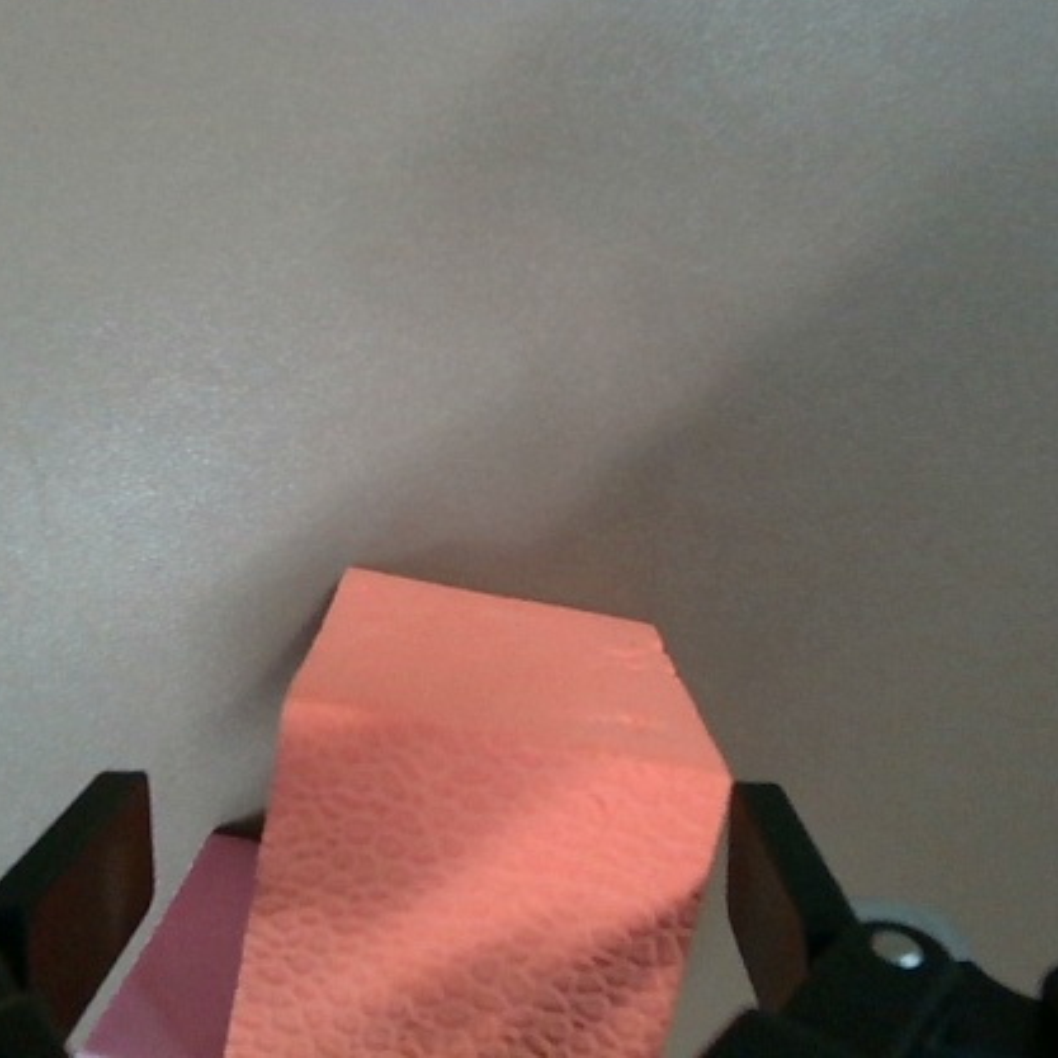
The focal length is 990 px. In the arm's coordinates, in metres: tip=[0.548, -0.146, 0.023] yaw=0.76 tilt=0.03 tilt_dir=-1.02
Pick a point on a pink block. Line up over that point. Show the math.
Pink block: at (171, 1005)
Going straight down, the gripper lands at: (440, 831)
Error right in the image ≈ -0.041 m
Error up in the image ≈ -0.019 m
Image right, in the arm's axes = (cos(yaw), sin(yaw)) = (cos(0.76), sin(0.76)) = (0.725, 0.689)
Image up, in the arm's axes = (-sin(yaw), cos(yaw)) = (-0.689, 0.725)
Move = error right · image right + error up · image up = -0.041 · (0.725, 0.689) + (-0.019) · (-0.689, 0.725) = (-0.017, -0.042) m
New position = tip + move = (0.548, -0.146) + (-0.017, -0.042) = (0.531, -0.188) m
Distance to move = √((-0.017)² + (-0.042)²) = 0.045 m
Lined up before moving (within 0.02 m)? 0.045 ≥ 0.02, so no
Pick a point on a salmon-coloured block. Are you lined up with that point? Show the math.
Salmon-coloured block: at (498, 797)
Going straight down, the gripper lands at: (440, 831)
Error right in the image ≈ 0.011 m
Error up in the image ≈ 0.021 m
Image right, in the arm's axes = (cos(yaw), sin(yaw)) = (cos(0.76), sin(0.76)) = (0.725, 0.689)
Image up, in the arm's axes = (-sin(yaw), cos(yaw)) = (-0.689, 0.725)
Move = error right · image right + error up · image up = 0.011 · (0.725, 0.689) + 0.021 · (-0.689, 0.725) = (-0.006, 0.023) m
New position = tip + move = (0.548, -0.146) + (-0.006, 0.023) = (0.542, -0.123) m
Distance to move = √((-0.006)² + 0.023²) = 0.024 m
Lined up (within 0.02 m)? 0.024 ≥ 0.02, so no
